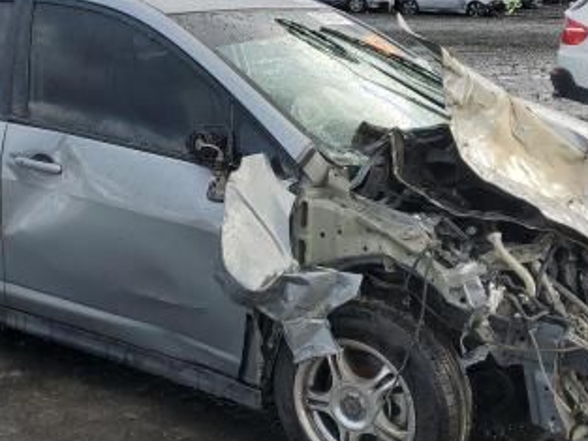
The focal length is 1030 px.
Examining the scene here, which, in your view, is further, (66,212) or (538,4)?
(538,4)

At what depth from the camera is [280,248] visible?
11.7ft

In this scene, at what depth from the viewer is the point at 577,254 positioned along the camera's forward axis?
3.69 metres

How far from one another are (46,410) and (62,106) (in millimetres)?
1289

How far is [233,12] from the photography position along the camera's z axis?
4475 mm

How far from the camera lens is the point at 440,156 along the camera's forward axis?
380 centimetres

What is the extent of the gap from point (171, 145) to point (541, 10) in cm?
3955

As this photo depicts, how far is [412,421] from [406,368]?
0.62ft

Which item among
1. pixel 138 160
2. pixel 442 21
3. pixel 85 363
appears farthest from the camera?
pixel 442 21

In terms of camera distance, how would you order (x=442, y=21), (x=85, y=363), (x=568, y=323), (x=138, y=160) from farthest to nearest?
(x=442, y=21) → (x=85, y=363) → (x=138, y=160) → (x=568, y=323)

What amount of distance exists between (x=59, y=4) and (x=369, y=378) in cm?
209

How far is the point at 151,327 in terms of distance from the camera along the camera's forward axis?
13.3 feet

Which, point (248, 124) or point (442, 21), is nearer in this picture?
point (248, 124)

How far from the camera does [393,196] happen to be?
3678 mm

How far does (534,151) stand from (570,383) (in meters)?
0.94

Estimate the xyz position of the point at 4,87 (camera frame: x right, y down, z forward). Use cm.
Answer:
(-126, -58, 449)

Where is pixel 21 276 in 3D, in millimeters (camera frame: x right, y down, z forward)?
(-1180, 244, 4432)

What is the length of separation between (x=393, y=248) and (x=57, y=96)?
171cm

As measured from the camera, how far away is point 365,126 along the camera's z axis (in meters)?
3.91

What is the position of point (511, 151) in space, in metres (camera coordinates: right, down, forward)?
(0.80, -0.25, 3.85)

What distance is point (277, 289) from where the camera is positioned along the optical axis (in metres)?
3.55

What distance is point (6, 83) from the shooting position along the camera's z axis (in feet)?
14.7

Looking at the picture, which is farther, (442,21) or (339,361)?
(442,21)
